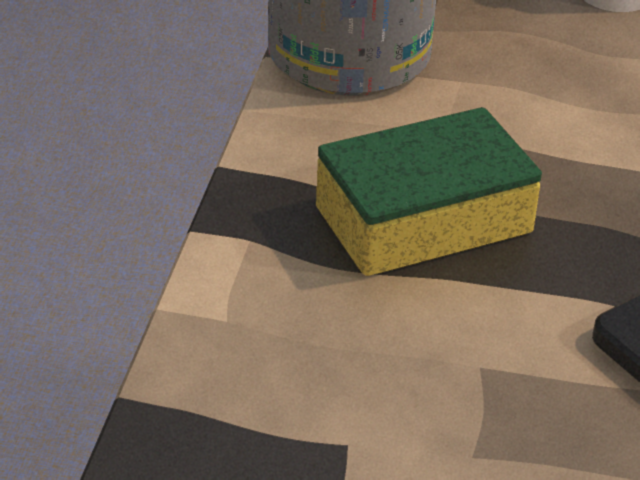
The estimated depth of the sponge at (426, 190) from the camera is 68.3 centimeters.
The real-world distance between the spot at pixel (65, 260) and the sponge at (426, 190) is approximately 120.3 centimeters.
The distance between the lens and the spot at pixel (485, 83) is 81.6 centimeters.
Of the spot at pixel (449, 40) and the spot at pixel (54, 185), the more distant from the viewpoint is the spot at pixel (54, 185).
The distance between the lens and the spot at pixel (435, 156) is 70.3 centimeters.
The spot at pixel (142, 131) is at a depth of 203.9 centimeters.
